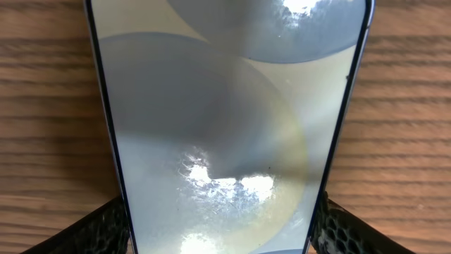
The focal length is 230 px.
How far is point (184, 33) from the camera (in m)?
0.062
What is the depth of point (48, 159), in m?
0.083
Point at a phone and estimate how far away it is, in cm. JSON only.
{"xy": [227, 73], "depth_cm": 6.6}
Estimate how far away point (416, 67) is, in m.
0.076
